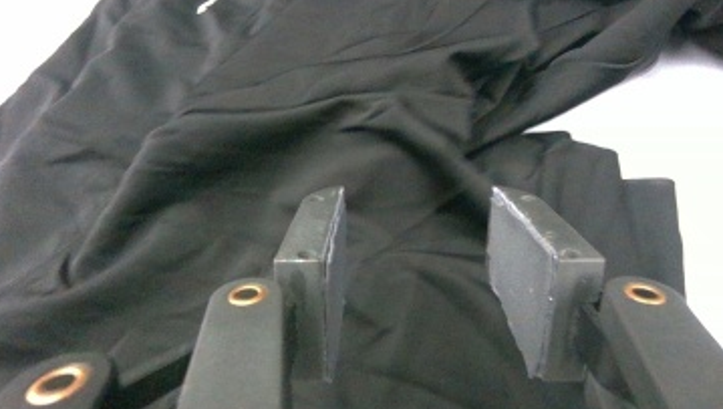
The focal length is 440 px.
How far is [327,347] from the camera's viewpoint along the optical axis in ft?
0.254

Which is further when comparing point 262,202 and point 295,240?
point 262,202

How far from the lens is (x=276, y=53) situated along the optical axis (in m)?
0.226

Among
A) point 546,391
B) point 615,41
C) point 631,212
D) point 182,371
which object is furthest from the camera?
point 615,41

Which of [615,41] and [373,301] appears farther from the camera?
[615,41]

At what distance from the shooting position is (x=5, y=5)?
301mm

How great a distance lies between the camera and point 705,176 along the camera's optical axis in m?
0.165

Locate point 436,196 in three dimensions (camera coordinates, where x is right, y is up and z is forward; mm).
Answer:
(30, 3, 176)

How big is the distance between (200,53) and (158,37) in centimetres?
3.4

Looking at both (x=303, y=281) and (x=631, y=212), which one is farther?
(x=631, y=212)

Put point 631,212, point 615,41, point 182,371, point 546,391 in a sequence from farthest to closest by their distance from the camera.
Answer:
point 615,41, point 631,212, point 546,391, point 182,371

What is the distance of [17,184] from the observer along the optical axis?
22.7 centimetres

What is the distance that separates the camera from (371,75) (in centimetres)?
20.0

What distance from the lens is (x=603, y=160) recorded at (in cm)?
16.8

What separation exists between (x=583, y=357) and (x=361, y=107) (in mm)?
144

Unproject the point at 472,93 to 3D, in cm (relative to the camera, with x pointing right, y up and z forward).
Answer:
(4.9, 4.9, 19.1)

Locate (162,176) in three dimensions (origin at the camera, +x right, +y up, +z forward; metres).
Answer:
(-0.088, 0.013, 0.196)

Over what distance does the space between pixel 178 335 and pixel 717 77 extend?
0.253 m

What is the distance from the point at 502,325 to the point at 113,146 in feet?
0.671

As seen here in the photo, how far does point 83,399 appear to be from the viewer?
0.179ft

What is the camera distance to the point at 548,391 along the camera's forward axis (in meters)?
0.137

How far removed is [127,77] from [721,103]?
29.4cm

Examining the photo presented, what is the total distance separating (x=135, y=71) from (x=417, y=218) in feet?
0.607
